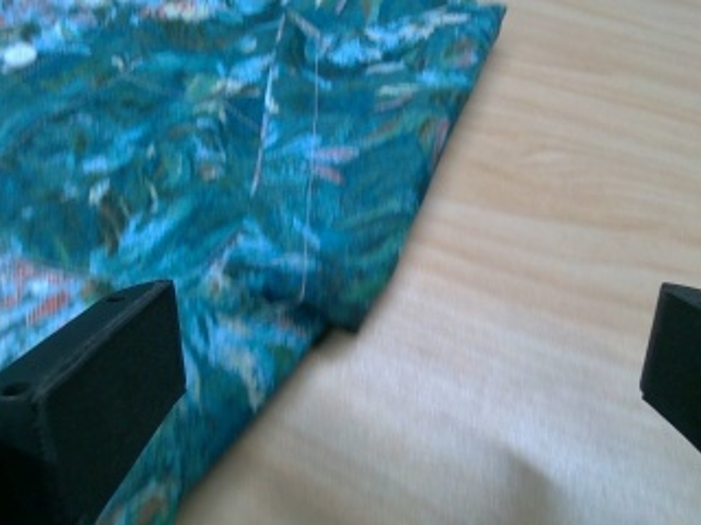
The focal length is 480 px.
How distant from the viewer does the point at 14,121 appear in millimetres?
184

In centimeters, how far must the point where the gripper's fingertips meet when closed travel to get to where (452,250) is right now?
4.8

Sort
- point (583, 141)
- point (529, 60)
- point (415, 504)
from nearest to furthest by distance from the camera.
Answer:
point (415, 504) → point (583, 141) → point (529, 60)

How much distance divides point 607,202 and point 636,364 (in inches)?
2.52

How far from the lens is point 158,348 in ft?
0.264

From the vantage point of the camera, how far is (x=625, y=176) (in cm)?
17.6

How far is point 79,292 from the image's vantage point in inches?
5.24

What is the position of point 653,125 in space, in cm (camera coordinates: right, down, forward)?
(12.8, -5.8, 19.5)

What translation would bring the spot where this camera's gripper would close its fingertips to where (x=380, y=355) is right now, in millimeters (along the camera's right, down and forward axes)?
(-5, 19, 20)

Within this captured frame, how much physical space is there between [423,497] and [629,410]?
0.060m

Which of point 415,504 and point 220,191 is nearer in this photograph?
point 415,504

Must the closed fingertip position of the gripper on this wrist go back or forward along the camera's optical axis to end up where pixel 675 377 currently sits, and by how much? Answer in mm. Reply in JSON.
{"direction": "back", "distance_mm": 34}

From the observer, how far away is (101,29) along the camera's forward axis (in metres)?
0.224

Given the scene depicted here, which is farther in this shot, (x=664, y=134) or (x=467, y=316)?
(x=664, y=134)

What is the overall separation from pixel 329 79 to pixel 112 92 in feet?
0.291

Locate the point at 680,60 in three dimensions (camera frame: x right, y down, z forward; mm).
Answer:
(162, -100, 226)

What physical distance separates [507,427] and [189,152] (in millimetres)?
139

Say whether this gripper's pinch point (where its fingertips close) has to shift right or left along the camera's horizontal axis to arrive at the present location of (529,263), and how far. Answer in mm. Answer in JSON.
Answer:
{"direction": "right", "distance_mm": 45}

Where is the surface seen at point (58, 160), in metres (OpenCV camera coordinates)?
(-0.103, -0.036, 0.171)

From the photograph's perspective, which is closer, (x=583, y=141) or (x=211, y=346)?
(x=211, y=346)

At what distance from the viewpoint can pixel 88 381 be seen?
6.4cm

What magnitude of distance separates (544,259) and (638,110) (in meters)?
0.102

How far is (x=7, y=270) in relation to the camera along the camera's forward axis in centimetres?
13.8

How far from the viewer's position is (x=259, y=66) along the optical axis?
0.211m

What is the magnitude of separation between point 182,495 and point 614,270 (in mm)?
138

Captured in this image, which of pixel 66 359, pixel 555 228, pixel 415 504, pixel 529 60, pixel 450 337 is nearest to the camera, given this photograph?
pixel 66 359

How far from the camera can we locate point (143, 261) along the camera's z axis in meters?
0.144
